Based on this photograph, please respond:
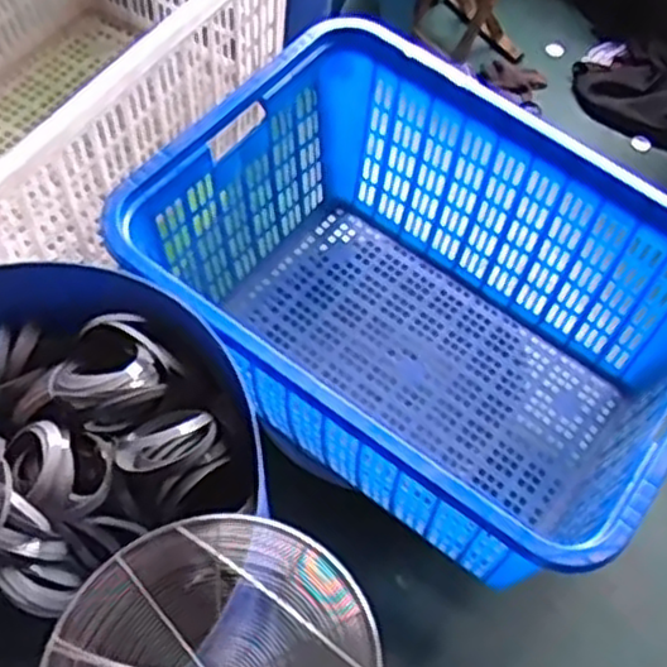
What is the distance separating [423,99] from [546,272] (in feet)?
1.12

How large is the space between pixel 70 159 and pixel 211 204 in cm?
24.8

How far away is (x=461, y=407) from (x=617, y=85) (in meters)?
0.85

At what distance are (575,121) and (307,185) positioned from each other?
26.74 inches

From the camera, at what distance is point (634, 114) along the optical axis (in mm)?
1677

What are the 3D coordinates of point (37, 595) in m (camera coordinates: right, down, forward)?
(-0.316, 0.282, 0.914)

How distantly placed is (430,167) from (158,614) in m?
0.86

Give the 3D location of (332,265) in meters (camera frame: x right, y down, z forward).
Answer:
(0.002, -0.122, 1.510)

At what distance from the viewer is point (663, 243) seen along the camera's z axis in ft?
3.79

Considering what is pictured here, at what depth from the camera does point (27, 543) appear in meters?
0.94

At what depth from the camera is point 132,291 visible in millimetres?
1037

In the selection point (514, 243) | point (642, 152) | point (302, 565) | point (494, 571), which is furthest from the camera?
point (642, 152)

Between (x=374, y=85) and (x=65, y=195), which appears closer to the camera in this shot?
(x=65, y=195)

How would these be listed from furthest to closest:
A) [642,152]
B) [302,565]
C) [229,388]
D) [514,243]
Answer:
[642,152] > [514,243] > [229,388] > [302,565]

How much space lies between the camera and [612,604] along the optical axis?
50.41 inches

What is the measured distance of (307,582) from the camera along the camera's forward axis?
2.587 feet

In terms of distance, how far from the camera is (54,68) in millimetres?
1555

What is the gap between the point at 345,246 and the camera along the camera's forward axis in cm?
151.7

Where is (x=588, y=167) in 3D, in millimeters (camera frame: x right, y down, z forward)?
(363, -236, 1162)

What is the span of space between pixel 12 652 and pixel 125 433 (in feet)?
1.33

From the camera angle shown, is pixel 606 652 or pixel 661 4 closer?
pixel 606 652

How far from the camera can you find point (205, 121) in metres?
1.20

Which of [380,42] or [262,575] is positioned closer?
[262,575]
